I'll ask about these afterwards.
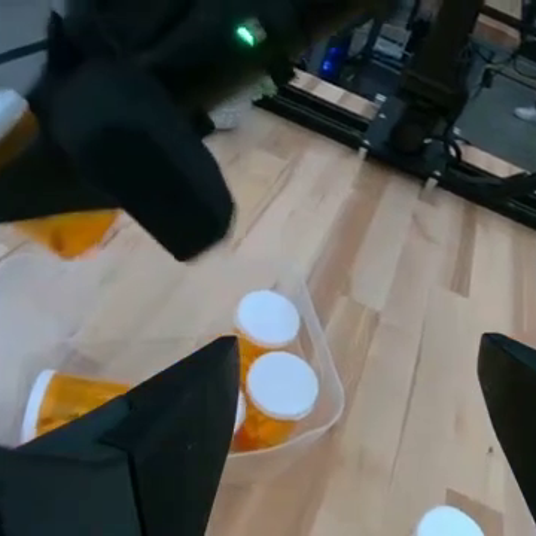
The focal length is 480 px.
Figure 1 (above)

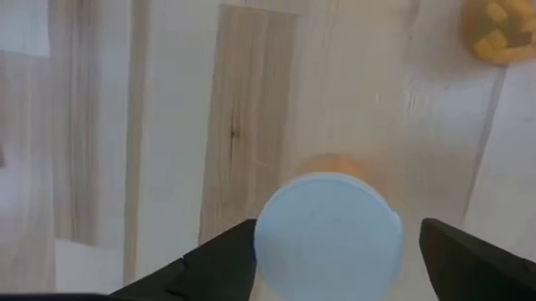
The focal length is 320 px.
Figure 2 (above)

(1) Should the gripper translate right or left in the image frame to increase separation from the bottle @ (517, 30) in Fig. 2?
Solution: Left
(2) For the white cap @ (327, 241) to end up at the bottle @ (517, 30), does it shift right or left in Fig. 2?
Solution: Right
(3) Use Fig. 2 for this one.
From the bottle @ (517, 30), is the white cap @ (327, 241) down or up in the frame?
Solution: Down
